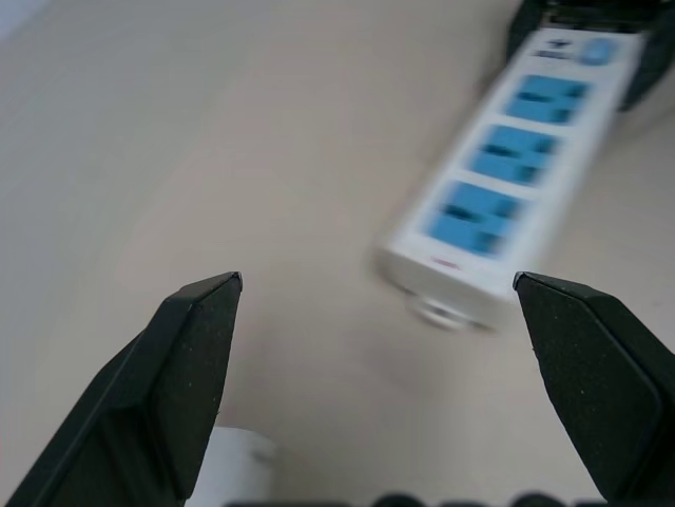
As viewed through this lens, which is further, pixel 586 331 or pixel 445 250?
pixel 445 250

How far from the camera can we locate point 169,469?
6.5 centimetres

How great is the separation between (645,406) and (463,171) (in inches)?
6.10

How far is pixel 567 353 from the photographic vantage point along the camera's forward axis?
0.268ft

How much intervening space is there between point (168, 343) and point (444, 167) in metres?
0.172

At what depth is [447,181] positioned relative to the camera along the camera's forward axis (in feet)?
0.661

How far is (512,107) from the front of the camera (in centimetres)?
21.7

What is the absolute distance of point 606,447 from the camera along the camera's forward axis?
0.228 feet

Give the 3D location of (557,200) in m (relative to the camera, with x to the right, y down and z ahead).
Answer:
(0.097, -0.024, 0.182)

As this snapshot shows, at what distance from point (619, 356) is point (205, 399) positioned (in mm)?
72

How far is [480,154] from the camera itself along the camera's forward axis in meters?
0.205

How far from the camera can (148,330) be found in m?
0.069

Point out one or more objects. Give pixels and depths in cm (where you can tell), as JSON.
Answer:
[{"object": "strip", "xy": [507, 202], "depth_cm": 18.6}, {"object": "charger", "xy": [237, 465]}]

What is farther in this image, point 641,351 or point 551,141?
point 551,141

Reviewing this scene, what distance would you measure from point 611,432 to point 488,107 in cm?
19.1

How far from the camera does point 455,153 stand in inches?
8.26

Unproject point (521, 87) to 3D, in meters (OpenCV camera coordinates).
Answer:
(0.099, -0.091, 0.223)
